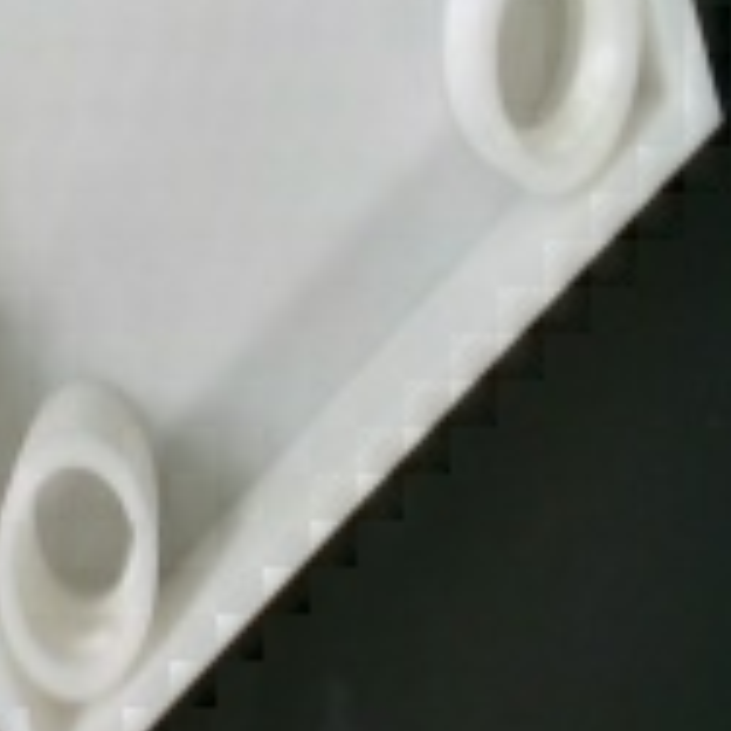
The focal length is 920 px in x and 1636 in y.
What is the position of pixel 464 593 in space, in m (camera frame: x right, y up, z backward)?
(0.025, -0.032, -0.235)

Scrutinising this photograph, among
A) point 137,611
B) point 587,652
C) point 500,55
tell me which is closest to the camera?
point 137,611

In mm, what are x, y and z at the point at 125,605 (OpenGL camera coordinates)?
(-52, -29, -194)

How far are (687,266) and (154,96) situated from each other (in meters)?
0.13

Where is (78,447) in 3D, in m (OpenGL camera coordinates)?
(-0.058, -0.009, -0.183)

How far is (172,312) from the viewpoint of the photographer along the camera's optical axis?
0.21 metres

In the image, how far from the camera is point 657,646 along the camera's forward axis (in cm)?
24.8

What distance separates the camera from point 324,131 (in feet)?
0.69

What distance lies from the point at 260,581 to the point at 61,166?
0.07m

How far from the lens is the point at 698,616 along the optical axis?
0.816ft

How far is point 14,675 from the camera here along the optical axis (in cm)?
18.8

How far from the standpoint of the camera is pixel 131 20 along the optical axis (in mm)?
198

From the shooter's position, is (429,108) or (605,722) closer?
(429,108)

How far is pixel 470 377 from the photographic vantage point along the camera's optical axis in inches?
7.69

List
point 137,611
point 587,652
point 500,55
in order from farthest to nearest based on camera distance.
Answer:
point 587,652, point 500,55, point 137,611

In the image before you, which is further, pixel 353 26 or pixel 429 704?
pixel 429 704

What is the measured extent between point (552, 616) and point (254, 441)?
0.08 meters

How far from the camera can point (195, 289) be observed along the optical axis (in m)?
0.21

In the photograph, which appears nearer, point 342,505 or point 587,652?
point 342,505

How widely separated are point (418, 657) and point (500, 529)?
0.03 metres

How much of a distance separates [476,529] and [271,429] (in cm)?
5.4

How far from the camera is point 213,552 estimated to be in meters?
0.21
